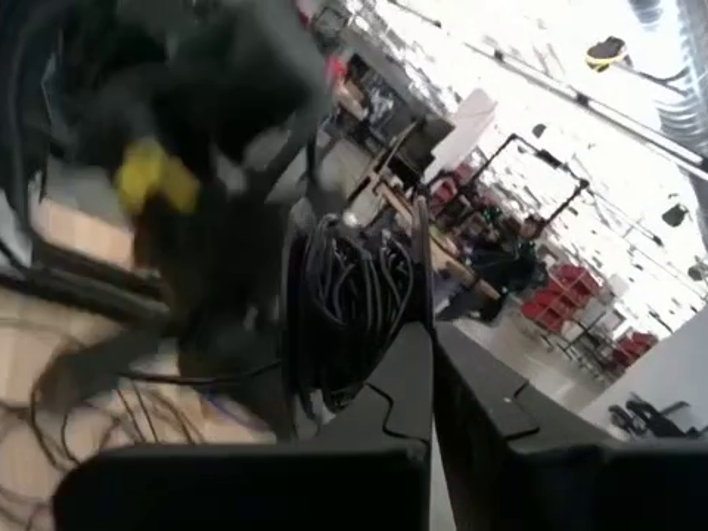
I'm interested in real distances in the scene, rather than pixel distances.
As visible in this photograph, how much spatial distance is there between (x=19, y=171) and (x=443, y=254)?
2884 mm

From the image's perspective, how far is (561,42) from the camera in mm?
3891

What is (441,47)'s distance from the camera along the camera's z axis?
4.590 m

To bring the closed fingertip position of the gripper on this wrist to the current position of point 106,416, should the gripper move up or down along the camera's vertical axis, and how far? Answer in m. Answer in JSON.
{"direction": "down", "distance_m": 0.115}

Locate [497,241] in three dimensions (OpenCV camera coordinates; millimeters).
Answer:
(1119, -190, 3624)

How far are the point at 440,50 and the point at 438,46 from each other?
0.045m

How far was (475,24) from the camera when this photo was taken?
172.68 inches

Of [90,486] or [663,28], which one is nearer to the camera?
[90,486]

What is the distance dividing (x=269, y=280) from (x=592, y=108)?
452.6 centimetres

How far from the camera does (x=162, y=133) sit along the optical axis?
9.13 inches

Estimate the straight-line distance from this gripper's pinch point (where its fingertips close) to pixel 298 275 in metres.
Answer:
0.036

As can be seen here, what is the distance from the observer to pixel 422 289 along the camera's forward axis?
0.372ft

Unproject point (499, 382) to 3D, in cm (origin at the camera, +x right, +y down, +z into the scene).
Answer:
(2.2, 1.8, 7.1)

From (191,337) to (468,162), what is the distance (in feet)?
13.559

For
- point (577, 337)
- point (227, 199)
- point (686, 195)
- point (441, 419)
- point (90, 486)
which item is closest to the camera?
point (90, 486)

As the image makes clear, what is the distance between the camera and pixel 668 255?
14.945ft

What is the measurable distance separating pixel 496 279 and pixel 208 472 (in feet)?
12.295

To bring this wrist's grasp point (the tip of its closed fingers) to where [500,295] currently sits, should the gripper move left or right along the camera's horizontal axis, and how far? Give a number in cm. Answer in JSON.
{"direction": "right", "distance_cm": 111.5}

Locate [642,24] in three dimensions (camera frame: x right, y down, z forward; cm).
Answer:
(201.1, -168.1, 315.9)

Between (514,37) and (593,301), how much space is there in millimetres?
2770

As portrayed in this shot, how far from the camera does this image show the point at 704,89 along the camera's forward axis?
320.8cm

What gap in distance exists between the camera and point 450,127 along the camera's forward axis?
4.000m

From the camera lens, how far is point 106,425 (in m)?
0.421

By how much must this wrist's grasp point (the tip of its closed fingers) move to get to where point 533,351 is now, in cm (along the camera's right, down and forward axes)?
(203.2, 96.2, 519.5)

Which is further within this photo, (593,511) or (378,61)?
(378,61)

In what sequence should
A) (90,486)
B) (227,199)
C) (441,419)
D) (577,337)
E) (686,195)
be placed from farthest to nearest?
1. (577,337)
2. (686,195)
3. (227,199)
4. (441,419)
5. (90,486)

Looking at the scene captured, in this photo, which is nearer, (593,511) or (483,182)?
(593,511)
